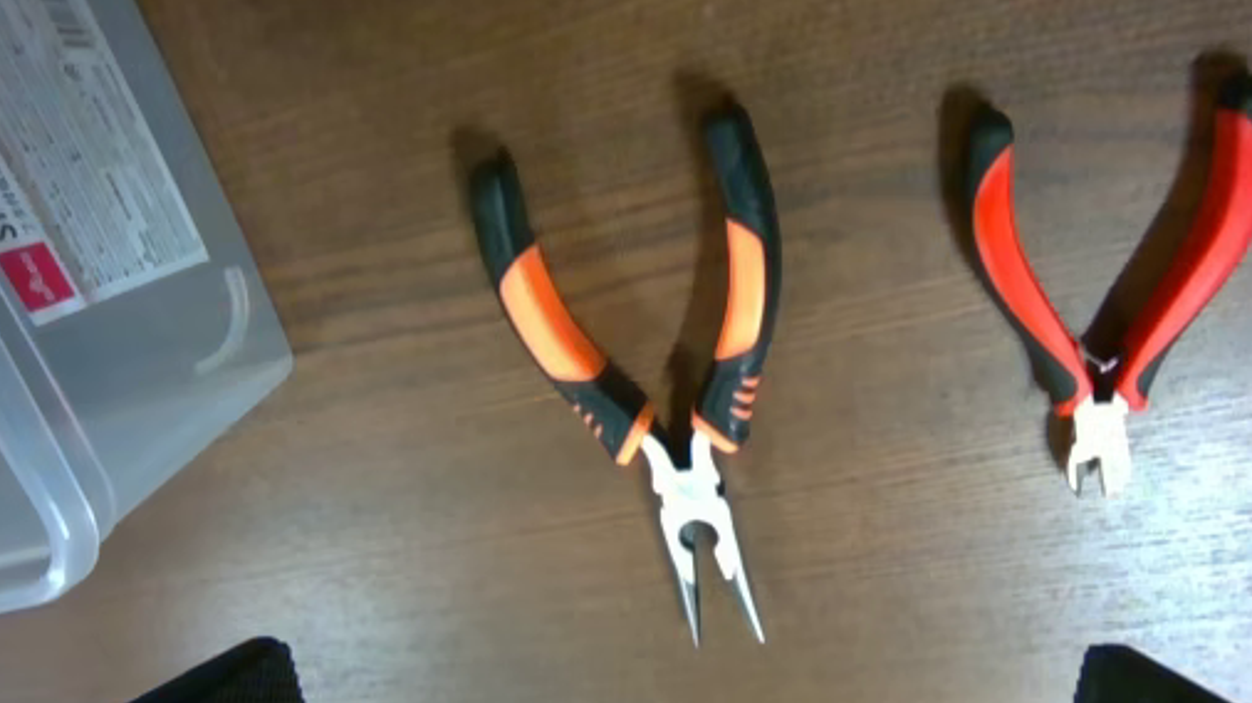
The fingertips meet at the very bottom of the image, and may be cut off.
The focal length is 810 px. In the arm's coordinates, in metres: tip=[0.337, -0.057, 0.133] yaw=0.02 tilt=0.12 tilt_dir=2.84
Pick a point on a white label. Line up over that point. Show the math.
White label: at (3, 35)
Going straight down, the gripper lands at: (742, 339)
Gap right in the picture ~ -0.158 m
Gap up in the picture ~ 0.073 m
Picture right, in the arm's axes = (cos(yaw), sin(yaw)) = (cos(0.02), sin(0.02)) = (1.000, 0.020)
Picture up, in the arm's axes = (-sin(yaw), cos(yaw)) = (-0.020, 1.000)
Move = gap right * picture right + gap up * picture up = -0.158 * (1.000, 0.020) + 0.073 * (-0.020, 1.000) = (-0.159, 0.070) m
Target = tip + move = (0.337, -0.057) + (-0.159, 0.070) = (0.178, 0.013) m
Length of the move = sqrt((-0.159)**2 + 0.070**2) = 0.174 m
Lined up to begin with (within 0.02 m)? 0.174 >= 0.02, so no
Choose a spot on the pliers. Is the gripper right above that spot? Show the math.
Pliers: at (607, 399)
Going straight down, the gripper lands at: (742, 339)
Gap right in the picture ~ -0.037 m
Gap up in the picture ~ -0.019 m
Picture right, in the arm's axes = (cos(yaw), sin(yaw)) = (cos(0.02), sin(0.02)) = (1.000, 0.020)
Picture up, in the arm's axes = (-sin(yaw), cos(yaw)) = (-0.020, 1.000)
Move = gap right * picture right + gap up * picture up = -0.037 * (1.000, 0.020) + (-0.019) * (-0.020, 1.000) = (-0.037, -0.020) m
Target = tip + move = (0.337, -0.057) + (-0.037, -0.020) = (0.300, -0.077) m
Length of the move = sqrt((-0.037)**2 + (-0.020)**2) = 0.042 m
Lined up (within 0.02 m)? 0.042 >= 0.02, so no
